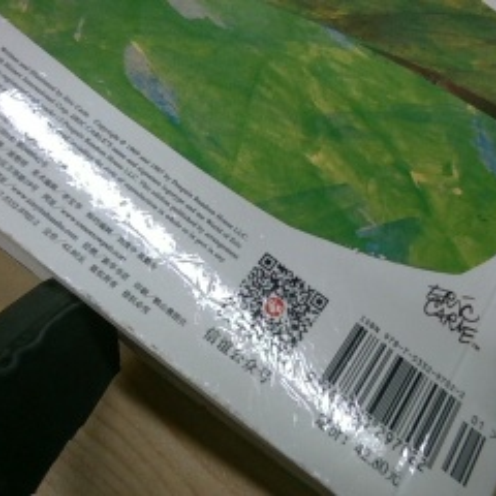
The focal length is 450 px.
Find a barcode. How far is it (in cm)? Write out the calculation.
Position in the image: (381, 383)
Edges: (340, 351), (445, 434)
Size in the image = sqrt((445 - 340)^2 + (434 - 351)^2) = 134 px
Real size: about 2.1 cm
Depth = focal length * real size / size in the image = 450 * 2.1 / 134 = 7.1 cm
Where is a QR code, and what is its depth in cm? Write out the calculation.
Position in the image: (282, 304)
Edges: (246, 279), (309, 327)
Size in the image = sqrt((309 - 246)^2 + (327 - 279)^2) = 79 px
Real size: about 1.3 cm
Depth = focal length * real size / size in the image = 450 * 1.3 / 79 = 7.4 cm
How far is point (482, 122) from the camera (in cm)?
9.6
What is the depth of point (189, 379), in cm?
7.0
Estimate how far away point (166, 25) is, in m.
0.10
